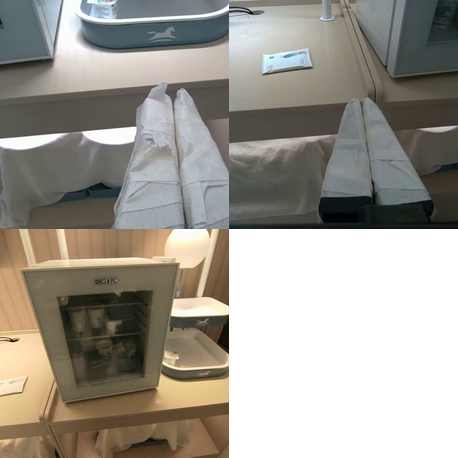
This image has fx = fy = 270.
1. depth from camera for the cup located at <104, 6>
59.2 centimetres
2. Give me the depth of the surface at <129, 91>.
47.7 centimetres
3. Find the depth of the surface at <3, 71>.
55.1 centimetres
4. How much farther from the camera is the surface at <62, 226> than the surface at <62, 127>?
29.8 centimetres
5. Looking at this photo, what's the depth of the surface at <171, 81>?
47.0 centimetres
